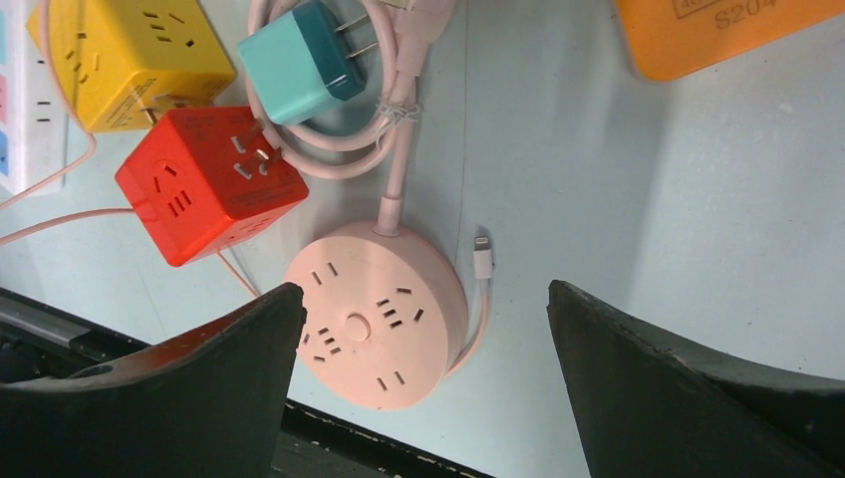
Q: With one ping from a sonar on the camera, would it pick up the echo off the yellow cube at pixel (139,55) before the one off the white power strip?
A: yes
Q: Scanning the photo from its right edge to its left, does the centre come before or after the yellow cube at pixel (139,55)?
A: before
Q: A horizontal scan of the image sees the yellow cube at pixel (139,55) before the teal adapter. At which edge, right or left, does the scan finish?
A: right
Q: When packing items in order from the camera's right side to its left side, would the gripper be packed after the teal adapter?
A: no
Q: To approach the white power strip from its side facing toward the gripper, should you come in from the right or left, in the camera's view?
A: right
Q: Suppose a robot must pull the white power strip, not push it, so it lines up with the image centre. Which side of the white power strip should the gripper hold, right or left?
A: right
